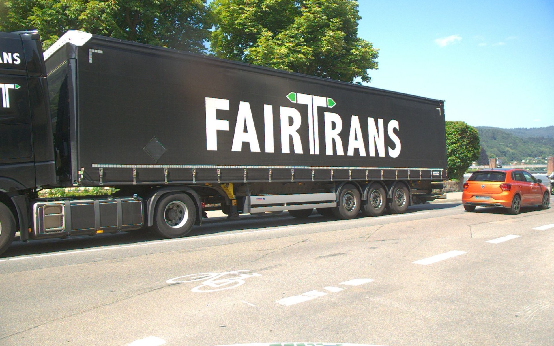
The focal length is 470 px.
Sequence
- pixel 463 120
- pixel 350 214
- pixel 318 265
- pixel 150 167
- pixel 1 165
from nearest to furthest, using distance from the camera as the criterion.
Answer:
pixel 318 265
pixel 1 165
pixel 150 167
pixel 350 214
pixel 463 120

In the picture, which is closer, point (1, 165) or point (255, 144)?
point (1, 165)

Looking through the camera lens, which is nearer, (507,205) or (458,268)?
(458,268)

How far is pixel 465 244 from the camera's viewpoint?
9.18m

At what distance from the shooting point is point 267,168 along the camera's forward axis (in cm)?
1194

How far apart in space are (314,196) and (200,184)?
359 centimetres

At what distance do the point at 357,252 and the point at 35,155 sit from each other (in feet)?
20.0

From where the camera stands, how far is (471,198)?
49.9 feet

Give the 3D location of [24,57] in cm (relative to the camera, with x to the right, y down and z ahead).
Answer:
(-469, -197, 851)

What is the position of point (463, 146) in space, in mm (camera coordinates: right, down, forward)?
(11198, -1381, 28715)

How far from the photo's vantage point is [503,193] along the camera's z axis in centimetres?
1458

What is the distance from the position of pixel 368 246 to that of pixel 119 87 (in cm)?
585

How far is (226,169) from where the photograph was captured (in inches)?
449

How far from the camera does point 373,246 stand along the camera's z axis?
902 centimetres

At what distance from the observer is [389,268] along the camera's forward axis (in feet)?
23.2

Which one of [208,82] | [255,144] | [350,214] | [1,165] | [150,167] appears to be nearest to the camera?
[1,165]

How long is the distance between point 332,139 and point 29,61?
802 centimetres

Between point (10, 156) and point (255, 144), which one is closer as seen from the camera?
point (10, 156)

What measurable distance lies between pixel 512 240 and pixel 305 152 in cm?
556

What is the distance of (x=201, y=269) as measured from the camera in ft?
23.4

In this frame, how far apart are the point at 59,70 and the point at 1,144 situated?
2.31m

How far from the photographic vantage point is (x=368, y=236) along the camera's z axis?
10421mm

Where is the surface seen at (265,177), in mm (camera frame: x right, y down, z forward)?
(-432, 176, 12138)
